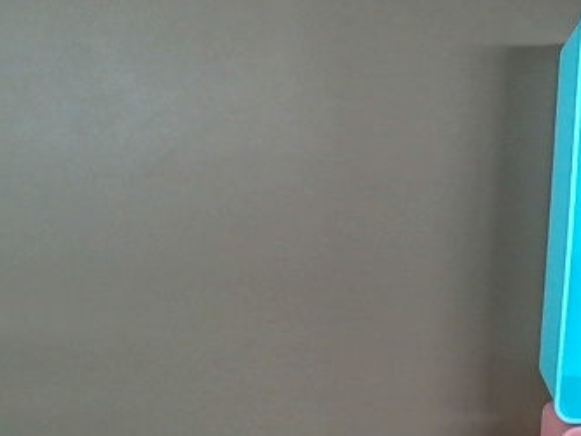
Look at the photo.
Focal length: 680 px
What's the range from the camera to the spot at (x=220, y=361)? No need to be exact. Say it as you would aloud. sixty-three centimetres
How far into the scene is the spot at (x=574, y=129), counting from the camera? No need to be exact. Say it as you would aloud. forty-nine centimetres
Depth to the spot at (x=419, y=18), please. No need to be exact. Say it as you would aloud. fifty-nine centimetres
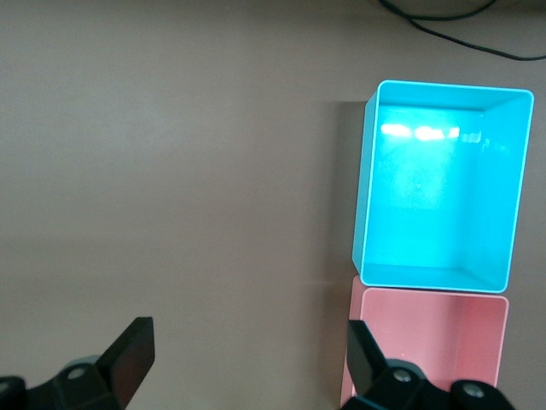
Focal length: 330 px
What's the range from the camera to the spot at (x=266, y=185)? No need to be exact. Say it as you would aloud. sixty-one centimetres
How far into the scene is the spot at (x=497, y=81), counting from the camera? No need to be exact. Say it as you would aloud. fifty-nine centimetres
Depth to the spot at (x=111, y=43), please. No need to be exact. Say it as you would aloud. fifty-nine centimetres
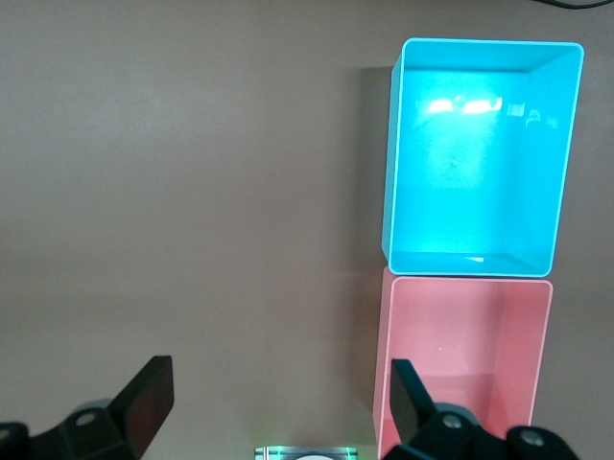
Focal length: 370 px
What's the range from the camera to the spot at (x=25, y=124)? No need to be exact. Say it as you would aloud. fifty-nine centimetres
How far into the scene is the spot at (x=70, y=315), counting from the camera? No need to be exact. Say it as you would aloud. sixty-five centimetres
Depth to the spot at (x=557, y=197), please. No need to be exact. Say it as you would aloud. fifty-two centimetres
